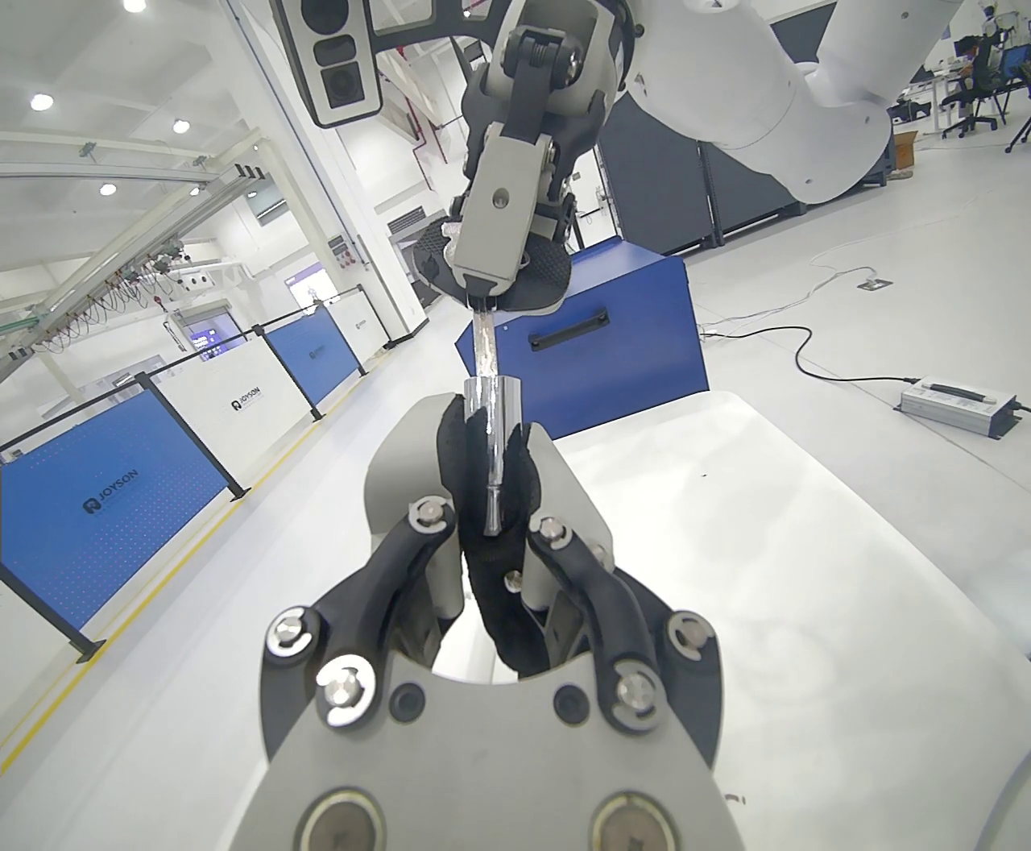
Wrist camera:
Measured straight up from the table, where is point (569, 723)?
Approximately 10.9in.
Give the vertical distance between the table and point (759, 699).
Approximately 0.0in.
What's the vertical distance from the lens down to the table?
Approximately 13.5in.
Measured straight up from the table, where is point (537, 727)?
Approximately 11.0in.
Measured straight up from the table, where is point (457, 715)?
Approximately 11.2in.
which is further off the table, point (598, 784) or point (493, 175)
Point (493, 175).
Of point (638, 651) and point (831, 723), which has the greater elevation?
Point (638, 651).
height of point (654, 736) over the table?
Approximately 10.7in.
